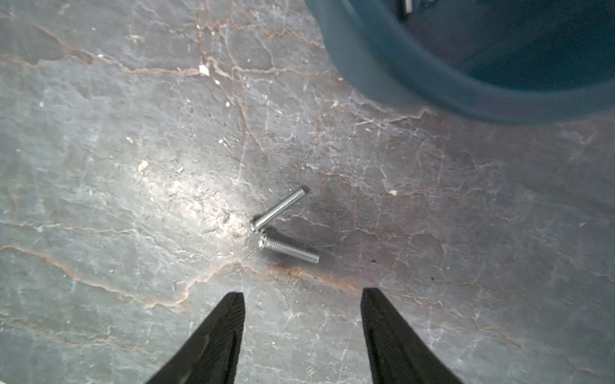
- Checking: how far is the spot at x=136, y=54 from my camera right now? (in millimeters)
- 102 mm.
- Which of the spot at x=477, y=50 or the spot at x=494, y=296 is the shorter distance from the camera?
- The spot at x=477, y=50.
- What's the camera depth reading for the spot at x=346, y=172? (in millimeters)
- 115 mm.
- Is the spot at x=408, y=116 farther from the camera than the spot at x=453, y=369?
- No.
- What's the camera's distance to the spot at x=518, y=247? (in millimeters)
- 125 mm.
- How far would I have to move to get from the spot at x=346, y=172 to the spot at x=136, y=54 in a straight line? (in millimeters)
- 115 mm.
